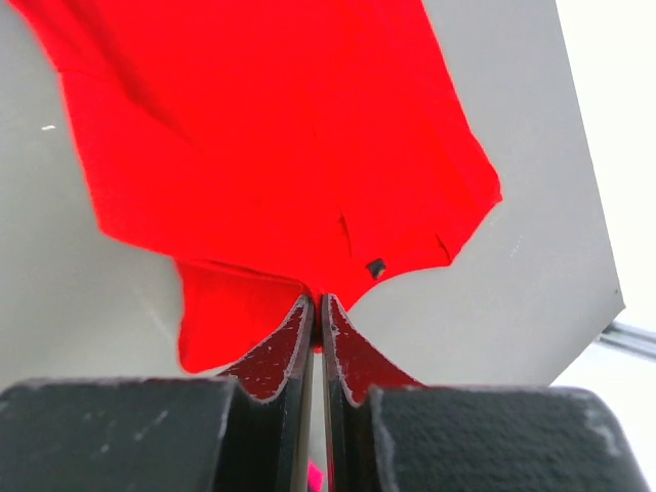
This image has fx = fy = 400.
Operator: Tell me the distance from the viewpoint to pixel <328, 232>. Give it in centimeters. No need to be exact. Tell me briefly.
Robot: The distance between the lens and pixel <328, 232> is 34 centimeters.
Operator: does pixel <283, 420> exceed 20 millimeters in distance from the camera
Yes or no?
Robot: Yes.
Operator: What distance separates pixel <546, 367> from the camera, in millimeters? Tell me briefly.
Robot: The camera sees pixel <546, 367> at a depth of 518 millimeters.
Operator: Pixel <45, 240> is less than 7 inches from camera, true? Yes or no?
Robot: No.
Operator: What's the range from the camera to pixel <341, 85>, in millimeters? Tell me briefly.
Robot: In camera coordinates, pixel <341, 85> has a depth of 330 millimeters.
